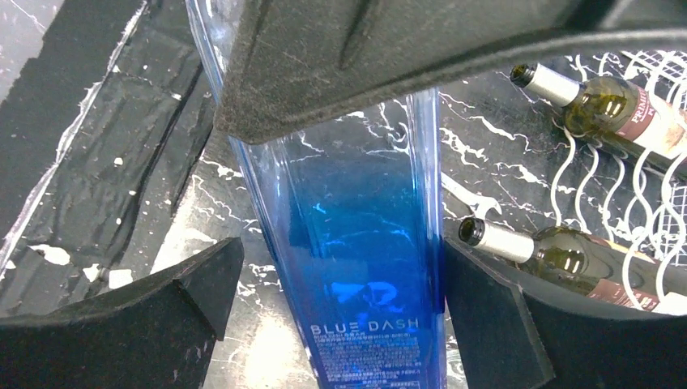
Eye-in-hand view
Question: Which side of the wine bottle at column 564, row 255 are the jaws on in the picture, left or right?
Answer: Left

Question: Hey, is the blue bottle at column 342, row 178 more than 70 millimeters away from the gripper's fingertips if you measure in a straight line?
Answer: No

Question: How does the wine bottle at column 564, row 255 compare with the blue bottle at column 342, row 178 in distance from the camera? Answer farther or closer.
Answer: Farther

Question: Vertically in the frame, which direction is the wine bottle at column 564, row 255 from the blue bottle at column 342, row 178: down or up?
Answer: Down

